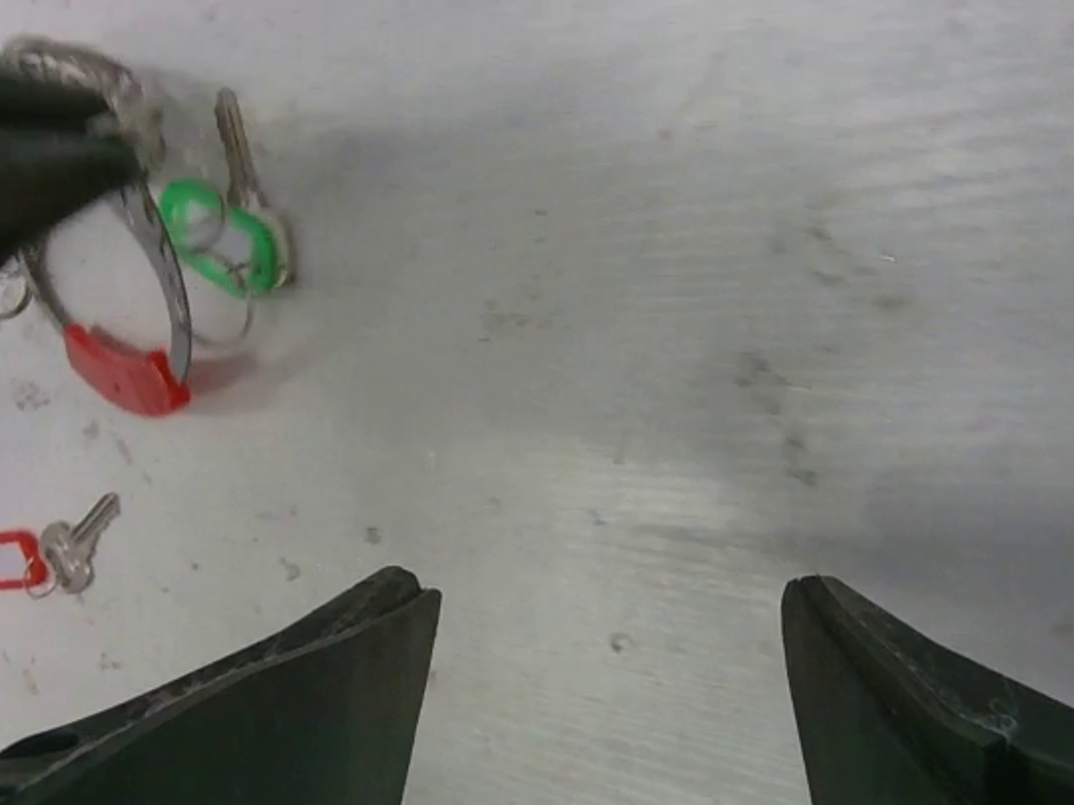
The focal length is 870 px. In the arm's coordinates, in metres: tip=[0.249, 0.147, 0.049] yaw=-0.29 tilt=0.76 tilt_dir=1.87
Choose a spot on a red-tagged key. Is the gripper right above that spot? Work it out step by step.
Red-tagged key: at (126, 373)
Going straight down, the gripper lands at: (707, 510)
Gap right in the image ≈ -0.185 m
Gap up in the image ≈ 0.018 m
Image right, in the arm's axes = (cos(yaw), sin(yaw)) = (cos(-0.29), sin(-0.29)) = (0.958, -0.286)
Image up, in the arm's axes = (-sin(yaw), cos(yaw)) = (0.286, 0.958)
Move = gap right × image right + gap up × image up = -0.185 × (0.958, -0.286) + 0.018 × (0.286, 0.958) = (-0.172, 0.070) m
Goal = tip + move = (0.249, 0.147) + (-0.172, 0.070) = (0.077, 0.217) m
Length of the move = √((-0.172)² + 0.070²) = 0.186 m
Lined up (within 0.02 m)? 0.186 ≥ 0.02, so no
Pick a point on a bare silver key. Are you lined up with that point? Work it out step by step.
Bare silver key: at (66, 538)
Going straight down, the gripper lands at: (707, 510)
Gap right in the image ≈ -0.242 m
Gap up in the image ≈ -0.046 m
Image right, in the arm's axes = (cos(yaw), sin(yaw)) = (cos(-0.29), sin(-0.29)) = (0.958, -0.286)
Image up, in the arm's axes = (-sin(yaw), cos(yaw)) = (0.286, 0.958)
Move = gap right × image right + gap up × image up = -0.242 × (0.958, -0.286) + (-0.046) × (0.286, 0.958) = (-0.245, 0.025) m
Goal = tip + move = (0.249, 0.147) + (-0.245, 0.025) = (0.004, 0.172) m
Length of the move = √((-0.245)² + 0.025²) = 0.246 m
Lined up (within 0.02 m)? 0.246 ≥ 0.02, so no
